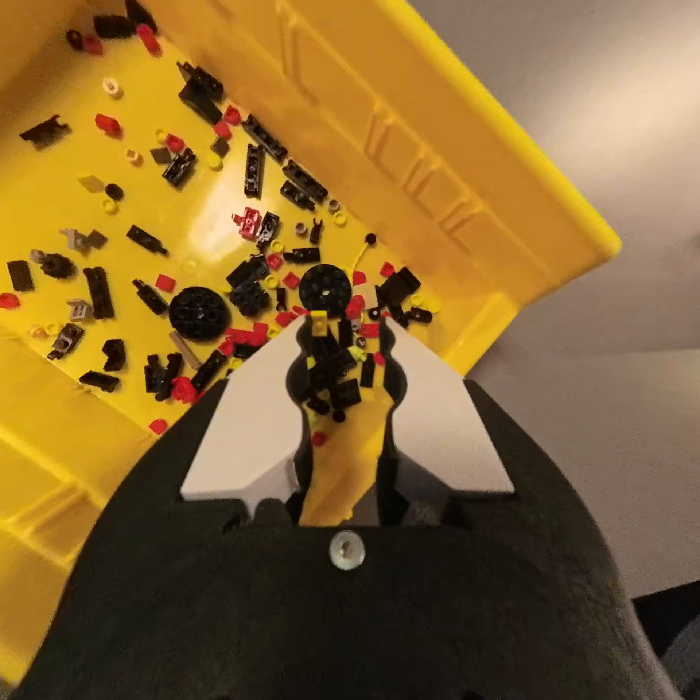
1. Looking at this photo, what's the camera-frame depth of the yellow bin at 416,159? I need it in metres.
0.115 metres
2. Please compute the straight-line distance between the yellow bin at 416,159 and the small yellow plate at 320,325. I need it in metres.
0.091 metres
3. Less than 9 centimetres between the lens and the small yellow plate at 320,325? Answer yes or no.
no
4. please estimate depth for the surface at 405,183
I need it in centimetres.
13.0 centimetres
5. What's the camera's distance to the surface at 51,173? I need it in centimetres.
16.1 centimetres
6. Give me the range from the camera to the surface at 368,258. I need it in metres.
0.185 metres
